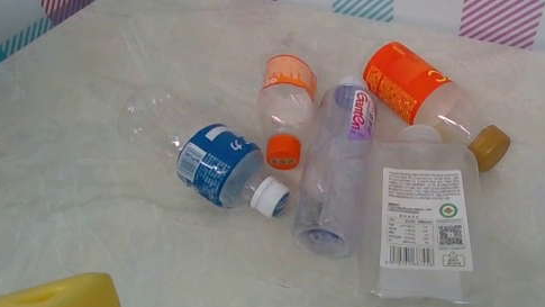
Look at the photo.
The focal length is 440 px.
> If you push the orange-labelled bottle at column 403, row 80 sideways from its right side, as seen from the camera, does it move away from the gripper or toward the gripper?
Toward the gripper.
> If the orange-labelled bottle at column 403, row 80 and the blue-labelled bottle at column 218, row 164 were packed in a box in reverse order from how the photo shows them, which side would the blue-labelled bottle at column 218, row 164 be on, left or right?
Right.
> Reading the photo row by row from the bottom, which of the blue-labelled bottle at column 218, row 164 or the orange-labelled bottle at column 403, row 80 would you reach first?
The blue-labelled bottle.
